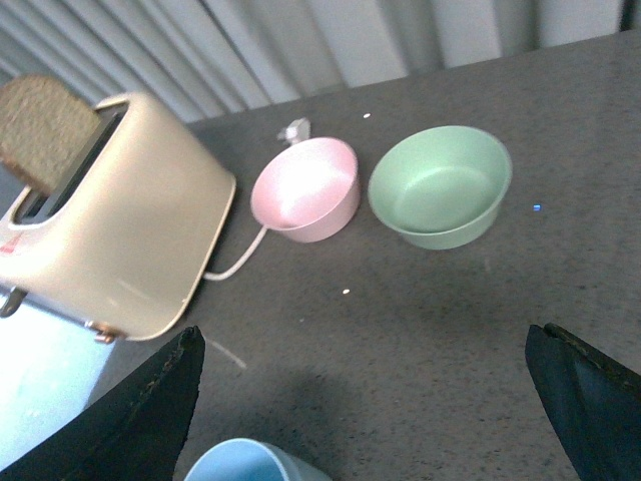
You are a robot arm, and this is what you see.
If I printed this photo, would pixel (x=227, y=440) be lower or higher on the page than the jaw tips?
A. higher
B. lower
B
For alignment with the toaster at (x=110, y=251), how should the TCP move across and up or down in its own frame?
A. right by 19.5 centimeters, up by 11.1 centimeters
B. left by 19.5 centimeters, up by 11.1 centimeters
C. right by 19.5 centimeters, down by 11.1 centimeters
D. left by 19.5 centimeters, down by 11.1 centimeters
D
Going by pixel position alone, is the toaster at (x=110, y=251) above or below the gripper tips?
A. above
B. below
A
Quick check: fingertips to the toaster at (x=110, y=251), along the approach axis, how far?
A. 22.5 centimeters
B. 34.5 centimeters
A
